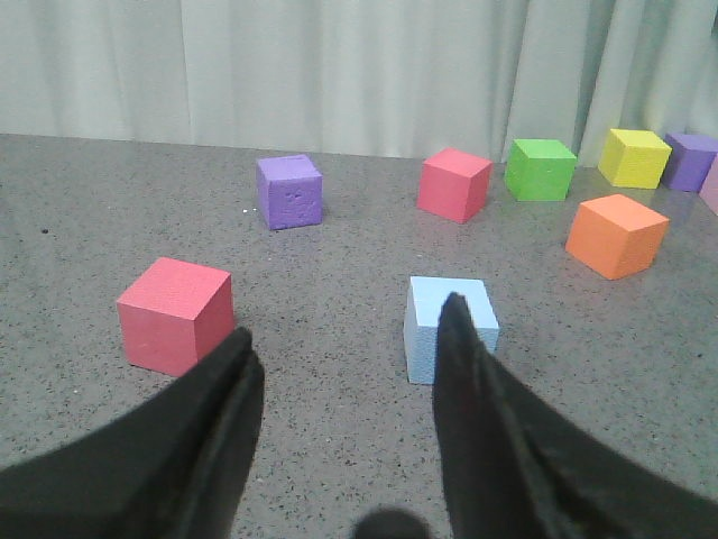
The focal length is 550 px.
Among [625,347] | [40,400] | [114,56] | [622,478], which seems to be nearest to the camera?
[622,478]

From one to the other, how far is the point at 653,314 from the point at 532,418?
0.500 meters

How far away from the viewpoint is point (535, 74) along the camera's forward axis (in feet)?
2.367

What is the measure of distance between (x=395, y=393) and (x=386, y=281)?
143mm

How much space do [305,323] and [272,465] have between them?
139 mm

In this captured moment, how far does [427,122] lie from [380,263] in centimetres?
29.1

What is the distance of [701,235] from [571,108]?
23.1 cm

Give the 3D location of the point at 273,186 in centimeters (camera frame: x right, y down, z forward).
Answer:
(-9.0, -6.0, 57.2)

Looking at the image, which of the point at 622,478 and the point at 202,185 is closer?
the point at 622,478

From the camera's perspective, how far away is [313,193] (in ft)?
1.949

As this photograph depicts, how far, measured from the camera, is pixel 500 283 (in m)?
0.543

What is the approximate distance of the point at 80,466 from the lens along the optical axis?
67 mm

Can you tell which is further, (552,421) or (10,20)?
(10,20)

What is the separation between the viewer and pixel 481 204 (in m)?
0.667

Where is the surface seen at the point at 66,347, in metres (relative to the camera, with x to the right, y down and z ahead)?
(-0.230, 0.080, 0.434)

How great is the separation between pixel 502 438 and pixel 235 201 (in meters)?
0.597

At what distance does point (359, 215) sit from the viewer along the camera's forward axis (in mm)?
644

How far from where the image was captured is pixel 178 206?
636 millimetres

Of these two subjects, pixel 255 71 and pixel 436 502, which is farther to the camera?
pixel 255 71

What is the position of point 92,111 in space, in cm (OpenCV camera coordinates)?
(-37.0, -18.4, 76.8)

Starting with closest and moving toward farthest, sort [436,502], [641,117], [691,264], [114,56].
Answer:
[436,502] < [691,264] < [114,56] < [641,117]

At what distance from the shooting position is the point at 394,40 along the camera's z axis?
0.713 meters

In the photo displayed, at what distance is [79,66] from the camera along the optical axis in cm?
73.9
